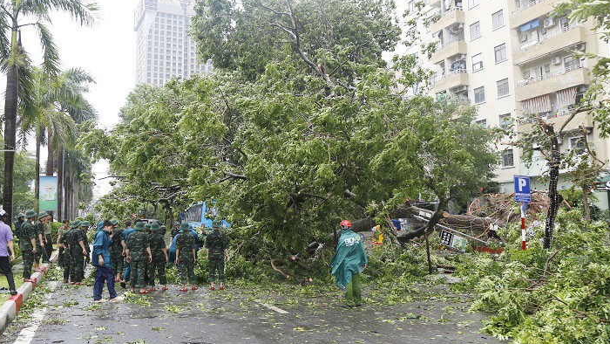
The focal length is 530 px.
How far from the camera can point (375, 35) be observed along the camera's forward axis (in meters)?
18.4

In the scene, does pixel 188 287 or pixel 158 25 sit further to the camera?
pixel 158 25

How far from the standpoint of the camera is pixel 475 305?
343 inches

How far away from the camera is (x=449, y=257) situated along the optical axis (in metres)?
17.2

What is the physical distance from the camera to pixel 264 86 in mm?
12322

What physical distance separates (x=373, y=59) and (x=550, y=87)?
1598cm

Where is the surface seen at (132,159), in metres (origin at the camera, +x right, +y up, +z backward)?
(-4.18, 0.31, -12.84)

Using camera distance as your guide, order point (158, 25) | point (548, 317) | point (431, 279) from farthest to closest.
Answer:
point (158, 25), point (431, 279), point (548, 317)

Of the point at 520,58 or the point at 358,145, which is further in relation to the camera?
the point at 520,58

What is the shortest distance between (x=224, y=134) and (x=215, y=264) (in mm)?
3095

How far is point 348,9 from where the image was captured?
57.5 feet

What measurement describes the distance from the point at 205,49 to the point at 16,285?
403 inches

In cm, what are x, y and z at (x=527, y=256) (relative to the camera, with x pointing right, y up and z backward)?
(432, -163, -1038)

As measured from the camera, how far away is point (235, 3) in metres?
17.6

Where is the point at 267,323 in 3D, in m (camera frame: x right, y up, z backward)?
(-0.54, -2.21, -7.78)

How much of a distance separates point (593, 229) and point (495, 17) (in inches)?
1122

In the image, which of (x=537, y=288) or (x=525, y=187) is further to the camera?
(x=525, y=187)

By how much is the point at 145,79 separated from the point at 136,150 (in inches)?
2506

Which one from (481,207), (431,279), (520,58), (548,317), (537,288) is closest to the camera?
(548,317)

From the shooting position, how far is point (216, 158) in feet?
40.7

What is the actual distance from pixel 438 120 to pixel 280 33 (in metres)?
7.12

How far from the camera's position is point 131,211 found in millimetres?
15111

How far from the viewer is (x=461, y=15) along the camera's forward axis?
3790cm
